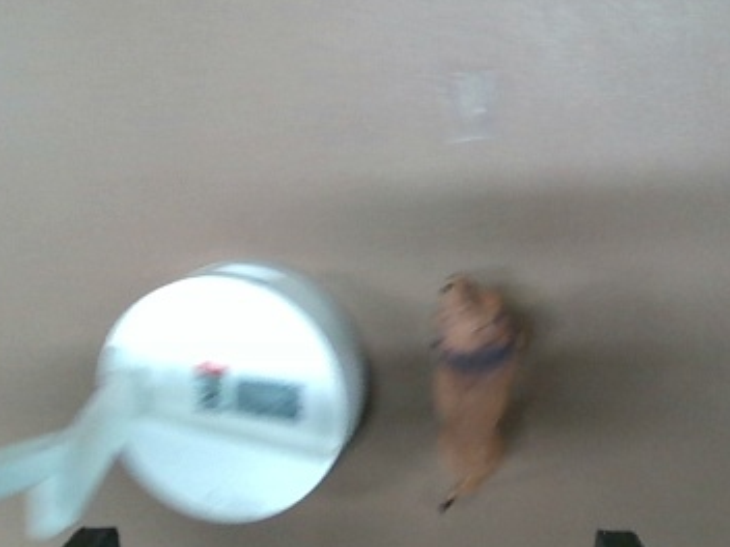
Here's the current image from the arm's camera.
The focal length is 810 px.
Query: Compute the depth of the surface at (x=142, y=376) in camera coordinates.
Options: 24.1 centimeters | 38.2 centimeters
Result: 38.2 centimeters
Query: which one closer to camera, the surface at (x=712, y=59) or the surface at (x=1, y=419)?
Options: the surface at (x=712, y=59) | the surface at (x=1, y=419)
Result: the surface at (x=712, y=59)
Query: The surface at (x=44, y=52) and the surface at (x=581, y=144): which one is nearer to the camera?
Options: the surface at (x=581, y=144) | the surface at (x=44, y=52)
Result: the surface at (x=581, y=144)
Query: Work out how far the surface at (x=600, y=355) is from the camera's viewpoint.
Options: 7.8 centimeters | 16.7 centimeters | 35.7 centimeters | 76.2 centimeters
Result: 35.7 centimeters
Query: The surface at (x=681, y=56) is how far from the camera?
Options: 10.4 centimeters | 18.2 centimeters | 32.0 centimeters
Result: 32.0 centimeters
